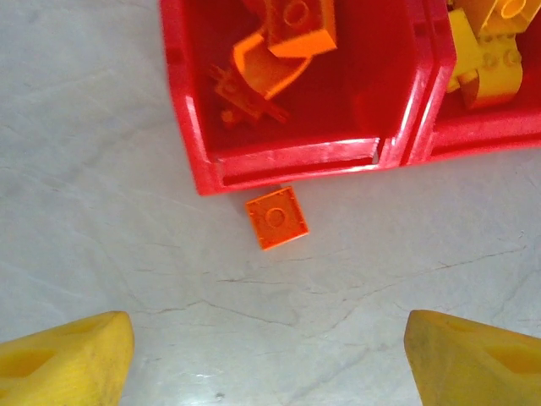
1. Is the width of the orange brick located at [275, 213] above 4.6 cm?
no
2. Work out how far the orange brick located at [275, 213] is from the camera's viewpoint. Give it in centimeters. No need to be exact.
roughly 21 cm
